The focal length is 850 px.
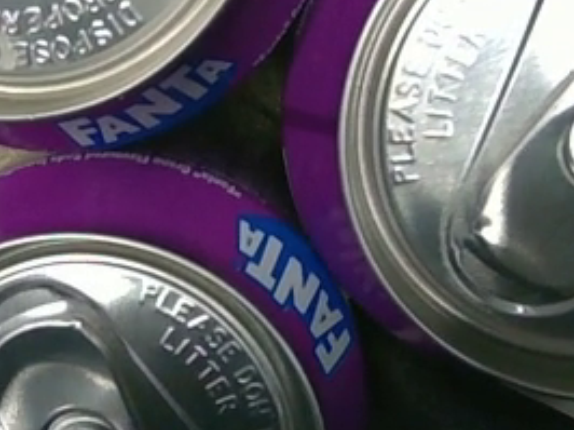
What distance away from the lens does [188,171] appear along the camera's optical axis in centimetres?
10.2

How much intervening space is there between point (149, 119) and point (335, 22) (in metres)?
0.02

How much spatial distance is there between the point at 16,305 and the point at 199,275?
0.02 metres

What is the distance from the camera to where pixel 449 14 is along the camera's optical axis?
0.08m

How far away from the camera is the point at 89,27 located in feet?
0.27

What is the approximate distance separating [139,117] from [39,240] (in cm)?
1.7

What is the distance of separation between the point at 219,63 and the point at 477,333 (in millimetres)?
39

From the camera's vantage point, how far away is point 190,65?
0.283 ft

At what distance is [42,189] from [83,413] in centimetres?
2.6

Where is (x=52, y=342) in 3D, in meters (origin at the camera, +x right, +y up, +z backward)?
(-0.025, -0.014, -0.090)

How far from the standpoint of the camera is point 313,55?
9.0 centimetres

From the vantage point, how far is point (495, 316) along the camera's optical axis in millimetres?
91

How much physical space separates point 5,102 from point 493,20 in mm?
48

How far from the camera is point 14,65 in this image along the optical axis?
0.270 ft

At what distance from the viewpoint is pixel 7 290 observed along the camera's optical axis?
8.9 centimetres

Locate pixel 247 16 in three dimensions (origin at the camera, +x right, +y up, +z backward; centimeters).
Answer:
(-0.4, 2.0, -8.5)

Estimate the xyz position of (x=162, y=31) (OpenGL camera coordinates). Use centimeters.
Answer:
(-1.2, 1.8, -8.0)

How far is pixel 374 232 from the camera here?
0.09 meters
